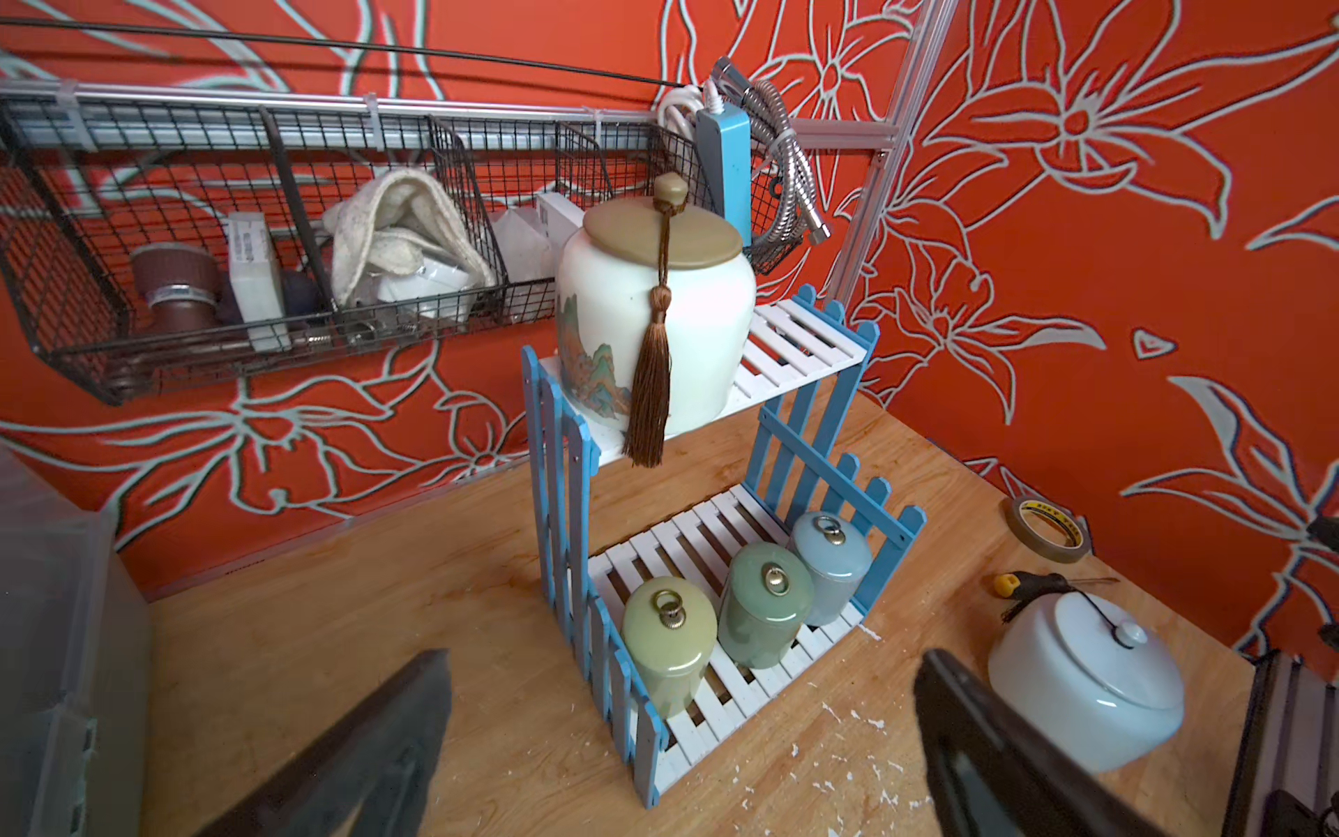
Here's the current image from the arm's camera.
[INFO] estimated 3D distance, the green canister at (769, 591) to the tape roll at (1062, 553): 0.491 m
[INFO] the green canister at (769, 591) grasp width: 0.074 m
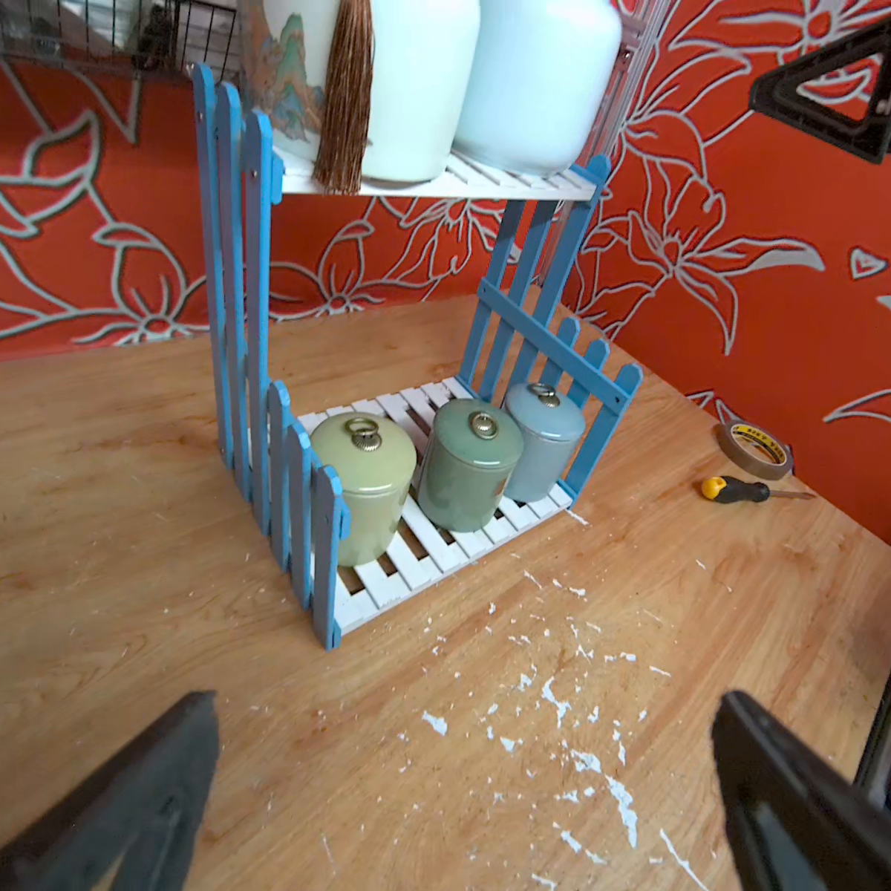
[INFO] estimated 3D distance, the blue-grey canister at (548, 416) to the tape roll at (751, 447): 0.444 m
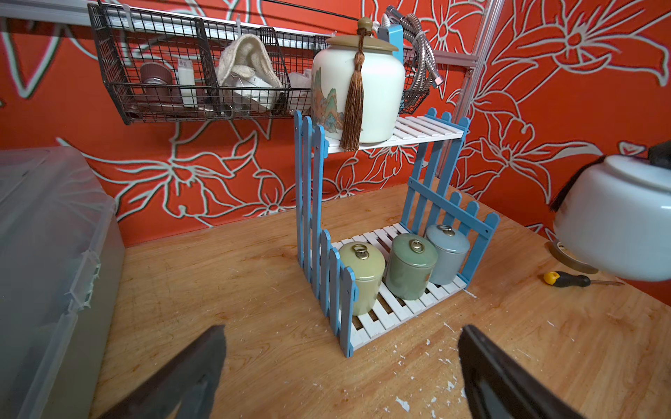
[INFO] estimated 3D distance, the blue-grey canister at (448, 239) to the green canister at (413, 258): 0.090 m
